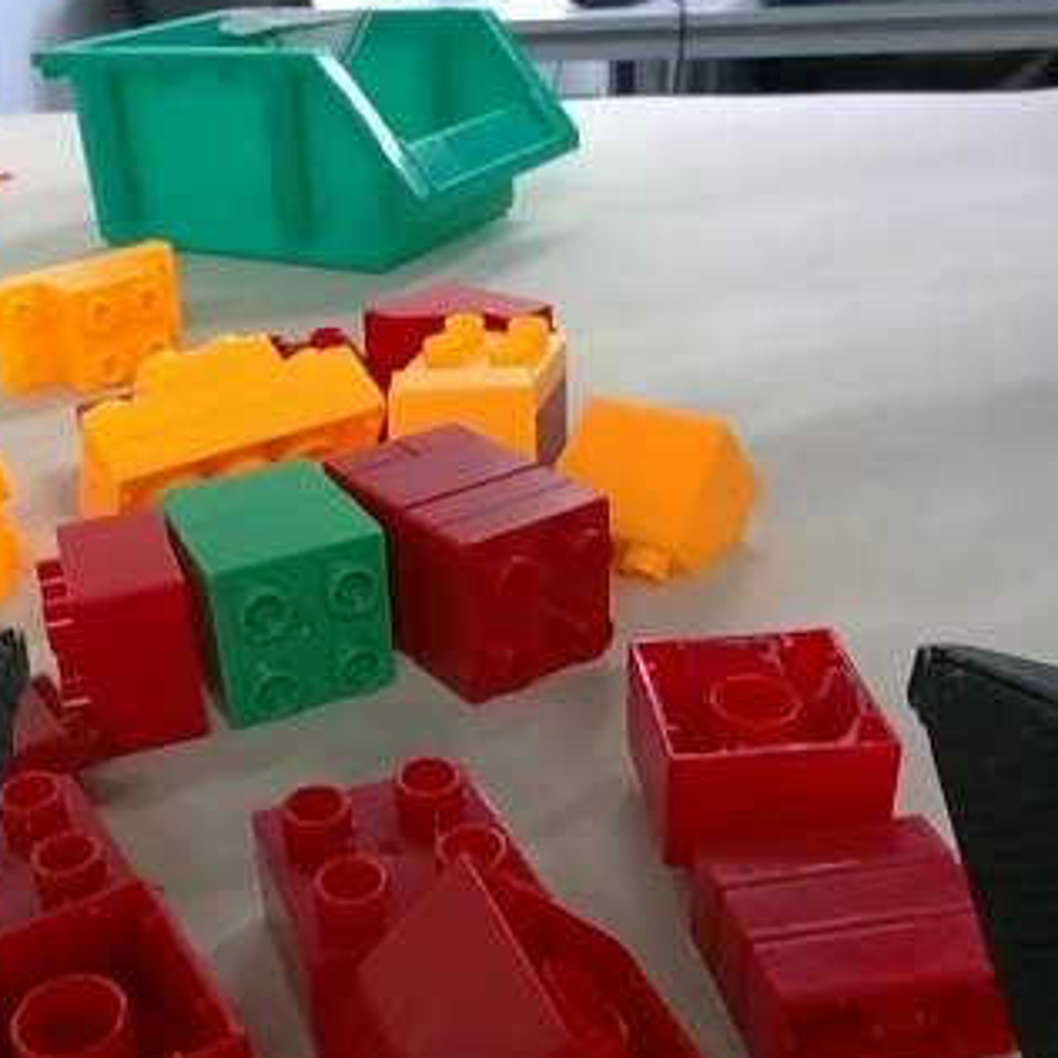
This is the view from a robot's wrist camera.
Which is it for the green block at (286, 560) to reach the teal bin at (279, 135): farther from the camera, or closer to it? Farther.
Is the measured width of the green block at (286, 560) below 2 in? Yes.
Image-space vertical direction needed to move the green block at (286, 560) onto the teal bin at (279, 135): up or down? Up.
